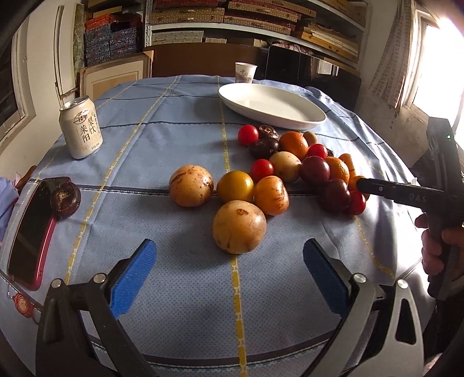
Would the dark round fruit at 263,148 make it through a 0.65 in-wide passage? -> no
the small white paper cup vs the white drink can, which is further away -> the small white paper cup
